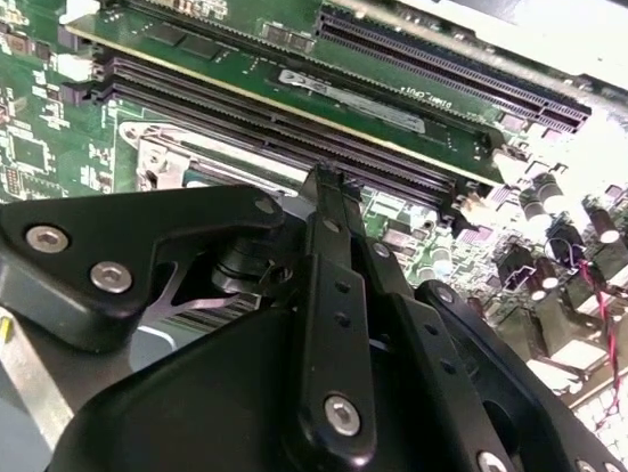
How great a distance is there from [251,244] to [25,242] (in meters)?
0.049

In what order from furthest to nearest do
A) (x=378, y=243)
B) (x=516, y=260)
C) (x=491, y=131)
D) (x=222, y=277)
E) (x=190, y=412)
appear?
(x=516, y=260) > (x=491, y=131) > (x=378, y=243) > (x=222, y=277) > (x=190, y=412)

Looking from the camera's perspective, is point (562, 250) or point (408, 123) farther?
point (562, 250)

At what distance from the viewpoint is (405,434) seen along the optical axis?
7.5 centimetres

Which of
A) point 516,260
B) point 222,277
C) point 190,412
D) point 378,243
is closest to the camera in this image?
point 190,412

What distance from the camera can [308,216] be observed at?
0.124m

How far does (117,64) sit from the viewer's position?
154 millimetres

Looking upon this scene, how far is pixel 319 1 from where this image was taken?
0.451 ft

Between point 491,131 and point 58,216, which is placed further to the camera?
point 491,131

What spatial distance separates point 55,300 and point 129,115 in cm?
12.7

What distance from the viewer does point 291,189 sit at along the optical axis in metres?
0.182

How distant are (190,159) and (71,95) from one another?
0.047 meters

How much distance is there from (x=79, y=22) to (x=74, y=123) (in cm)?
6.5

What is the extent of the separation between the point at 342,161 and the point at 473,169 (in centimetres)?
5.1

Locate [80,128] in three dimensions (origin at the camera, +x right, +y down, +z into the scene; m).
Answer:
(-0.096, -0.044, 0.179)

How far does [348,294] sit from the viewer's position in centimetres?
9.0

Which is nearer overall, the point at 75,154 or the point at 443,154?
the point at 443,154

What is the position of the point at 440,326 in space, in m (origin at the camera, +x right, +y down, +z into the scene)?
(0.026, 0.019, 0.096)

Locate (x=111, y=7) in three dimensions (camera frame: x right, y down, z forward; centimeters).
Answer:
(-6.3, -7.1, 13.5)

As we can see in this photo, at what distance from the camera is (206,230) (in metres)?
0.093

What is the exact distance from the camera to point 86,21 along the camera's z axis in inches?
4.92

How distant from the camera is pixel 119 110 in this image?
0.563ft

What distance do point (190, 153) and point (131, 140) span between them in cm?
2.6
